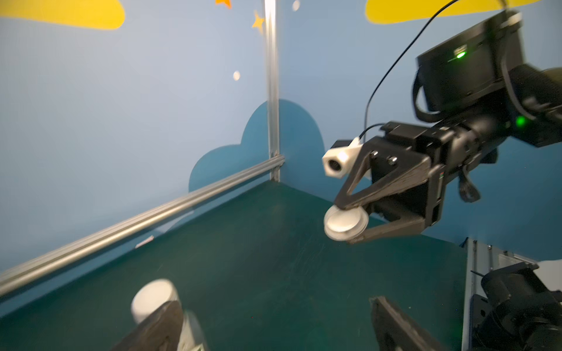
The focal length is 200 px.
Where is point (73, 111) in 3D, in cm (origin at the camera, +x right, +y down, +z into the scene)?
(-41.8, -15.5, 40.4)

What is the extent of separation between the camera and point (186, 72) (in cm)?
52.7

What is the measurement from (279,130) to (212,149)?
0.937 feet

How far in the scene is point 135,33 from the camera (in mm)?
432

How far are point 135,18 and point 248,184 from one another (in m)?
0.525

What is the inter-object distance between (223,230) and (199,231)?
0.072 meters

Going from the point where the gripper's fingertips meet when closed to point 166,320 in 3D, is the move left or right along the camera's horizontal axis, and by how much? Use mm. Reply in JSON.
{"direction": "left", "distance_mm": 44}

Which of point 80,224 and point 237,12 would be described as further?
point 237,12

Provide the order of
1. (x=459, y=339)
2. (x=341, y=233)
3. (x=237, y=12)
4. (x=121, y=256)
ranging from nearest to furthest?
(x=341, y=233), (x=459, y=339), (x=121, y=256), (x=237, y=12)

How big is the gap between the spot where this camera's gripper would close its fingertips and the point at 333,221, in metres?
0.107

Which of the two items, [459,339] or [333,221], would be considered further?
[459,339]

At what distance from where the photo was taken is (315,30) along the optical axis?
0.577 m

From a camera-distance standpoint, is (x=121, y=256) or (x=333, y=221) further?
(x=121, y=256)

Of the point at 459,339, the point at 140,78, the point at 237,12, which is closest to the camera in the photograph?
the point at 459,339

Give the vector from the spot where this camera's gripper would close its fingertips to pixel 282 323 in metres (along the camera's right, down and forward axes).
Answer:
(0.009, 0.180, 0.274)

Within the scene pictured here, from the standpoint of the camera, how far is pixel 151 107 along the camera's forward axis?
49.8 cm

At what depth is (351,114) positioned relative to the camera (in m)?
0.599

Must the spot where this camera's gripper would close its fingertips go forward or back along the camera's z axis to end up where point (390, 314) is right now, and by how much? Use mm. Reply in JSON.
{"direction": "back", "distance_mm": 20}

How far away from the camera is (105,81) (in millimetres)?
423

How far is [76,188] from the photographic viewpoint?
1.461ft

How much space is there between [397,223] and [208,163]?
595 millimetres

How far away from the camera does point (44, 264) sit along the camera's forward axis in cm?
40.2

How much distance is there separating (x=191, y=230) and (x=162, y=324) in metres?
0.564

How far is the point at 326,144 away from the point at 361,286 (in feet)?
1.423

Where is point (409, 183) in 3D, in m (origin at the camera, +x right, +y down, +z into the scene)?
(0.108, -0.006, 0.161)

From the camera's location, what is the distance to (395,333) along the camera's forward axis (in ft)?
0.232

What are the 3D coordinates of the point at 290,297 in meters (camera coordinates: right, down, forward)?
(0.028, 0.206, 0.410)
